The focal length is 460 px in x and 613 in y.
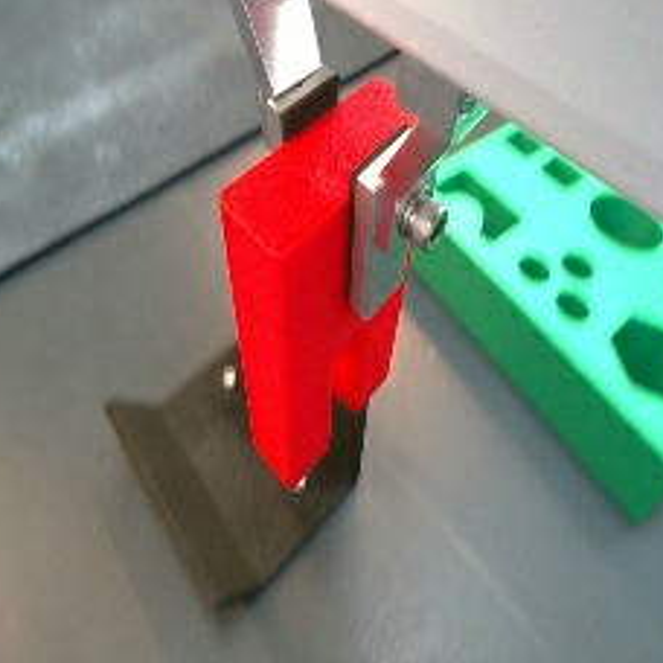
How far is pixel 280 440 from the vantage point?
0.175 metres

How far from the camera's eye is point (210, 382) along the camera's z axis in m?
0.316

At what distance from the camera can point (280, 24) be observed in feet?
0.422

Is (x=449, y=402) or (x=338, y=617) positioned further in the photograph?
(x=449, y=402)

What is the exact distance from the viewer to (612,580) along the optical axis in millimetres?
266

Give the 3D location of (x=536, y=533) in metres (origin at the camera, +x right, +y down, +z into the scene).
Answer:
(0.125, 0.093, 0.278)

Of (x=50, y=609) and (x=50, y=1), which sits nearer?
(x=50, y=609)

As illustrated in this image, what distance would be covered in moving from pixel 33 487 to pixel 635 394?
373 millimetres

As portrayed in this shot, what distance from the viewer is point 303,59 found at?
138mm

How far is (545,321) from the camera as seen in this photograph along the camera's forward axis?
296 millimetres

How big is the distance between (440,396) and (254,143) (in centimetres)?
28.1

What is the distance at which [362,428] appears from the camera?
250mm

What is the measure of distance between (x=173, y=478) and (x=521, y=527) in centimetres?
21.2

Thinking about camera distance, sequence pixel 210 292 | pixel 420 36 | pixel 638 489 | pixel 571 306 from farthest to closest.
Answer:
pixel 210 292, pixel 571 306, pixel 638 489, pixel 420 36

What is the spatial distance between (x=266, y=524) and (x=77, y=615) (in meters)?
0.111

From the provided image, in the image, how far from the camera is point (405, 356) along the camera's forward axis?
1.123 feet

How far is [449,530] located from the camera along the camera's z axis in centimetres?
27.7

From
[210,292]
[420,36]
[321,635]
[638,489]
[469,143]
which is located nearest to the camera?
[420,36]

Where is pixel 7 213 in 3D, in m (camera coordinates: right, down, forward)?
(-0.269, -0.074, 0.366)

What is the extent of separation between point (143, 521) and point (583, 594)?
261 mm

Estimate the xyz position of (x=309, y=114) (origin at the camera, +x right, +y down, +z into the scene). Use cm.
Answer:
(-0.7, -5.1, 14.2)

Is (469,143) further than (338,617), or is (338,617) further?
(469,143)

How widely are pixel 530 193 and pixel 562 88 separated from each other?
0.328 metres
